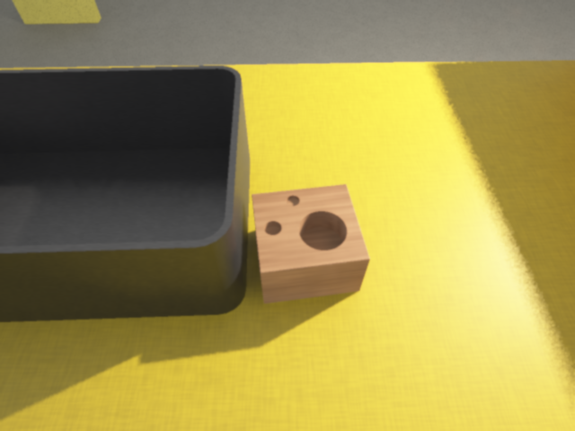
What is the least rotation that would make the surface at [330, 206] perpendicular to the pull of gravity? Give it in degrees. 0
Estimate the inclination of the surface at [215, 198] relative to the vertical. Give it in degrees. 90
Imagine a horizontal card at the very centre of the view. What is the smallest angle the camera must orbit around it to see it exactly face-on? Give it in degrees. 37
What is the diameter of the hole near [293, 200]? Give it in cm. 1.4
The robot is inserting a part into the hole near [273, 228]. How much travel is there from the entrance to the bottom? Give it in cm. 0.8
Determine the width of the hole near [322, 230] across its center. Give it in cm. 4.5
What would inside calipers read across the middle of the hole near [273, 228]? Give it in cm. 1.7
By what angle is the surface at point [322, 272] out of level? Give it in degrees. 90
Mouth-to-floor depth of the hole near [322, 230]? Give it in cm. 2.7
